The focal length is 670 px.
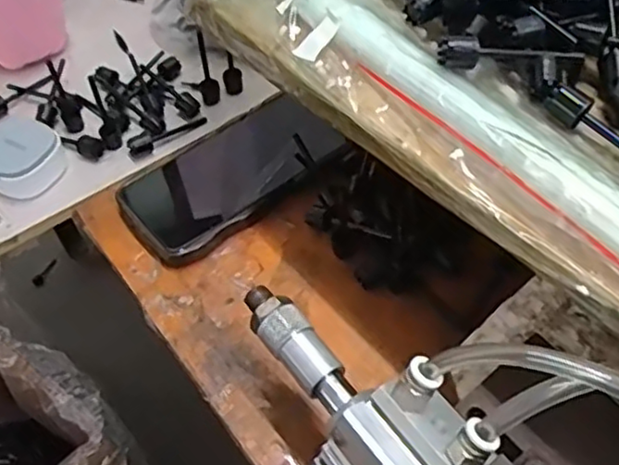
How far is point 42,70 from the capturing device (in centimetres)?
55.0

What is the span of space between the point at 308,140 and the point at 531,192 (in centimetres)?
33.7

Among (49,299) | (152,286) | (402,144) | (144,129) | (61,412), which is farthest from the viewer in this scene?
(49,299)

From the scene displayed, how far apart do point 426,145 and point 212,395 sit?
0.613 feet

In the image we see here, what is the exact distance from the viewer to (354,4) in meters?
0.34

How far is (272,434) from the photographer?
365 mm

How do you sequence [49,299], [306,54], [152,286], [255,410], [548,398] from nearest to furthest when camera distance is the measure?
[548,398] < [306,54] < [255,410] < [152,286] < [49,299]

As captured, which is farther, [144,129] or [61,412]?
[61,412]

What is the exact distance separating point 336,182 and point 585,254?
8.75 inches

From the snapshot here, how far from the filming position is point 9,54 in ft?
1.99

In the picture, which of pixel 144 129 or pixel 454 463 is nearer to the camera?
pixel 454 463

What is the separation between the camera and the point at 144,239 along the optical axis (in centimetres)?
44.2

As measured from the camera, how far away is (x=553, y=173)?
10.38 inches

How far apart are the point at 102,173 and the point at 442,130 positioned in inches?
11.11

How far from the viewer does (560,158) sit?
26.6 centimetres

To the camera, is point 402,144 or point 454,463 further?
point 402,144

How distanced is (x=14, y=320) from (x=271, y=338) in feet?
2.12

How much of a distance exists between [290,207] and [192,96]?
0.13 m

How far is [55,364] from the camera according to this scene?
679 mm

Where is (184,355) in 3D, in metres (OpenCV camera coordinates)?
(-0.074, 0.072, 0.395)

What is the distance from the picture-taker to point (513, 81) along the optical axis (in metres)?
0.31

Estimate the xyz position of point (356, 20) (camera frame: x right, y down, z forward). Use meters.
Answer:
(0.023, -0.104, 0.331)

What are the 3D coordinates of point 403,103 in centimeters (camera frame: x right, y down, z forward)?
(4.3, -5.9, 30.8)
